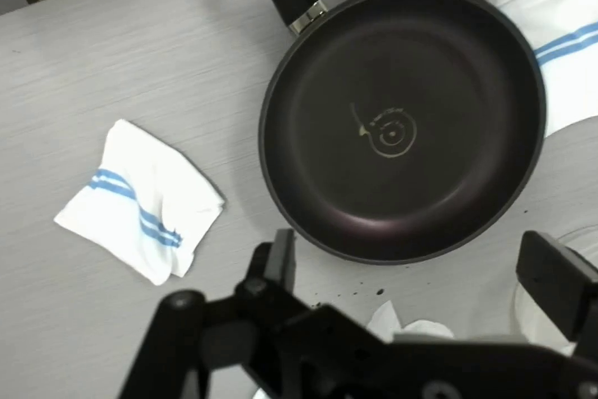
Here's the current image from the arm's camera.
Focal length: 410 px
- Not the length, the width: how wide is the folded cloth near (x=149, y=203)? In inches, please. Leave out the unit.
= 5.5
- Please give distance of the pan near (x=405, y=180) from the folded cloth near (x=149, y=203). In inches, please. Leave out the unit.
= 11.8
- So how far away from us is the desk near (x=53, y=309) in this picture? In inches, please. Leave out the unit.
= 22.2
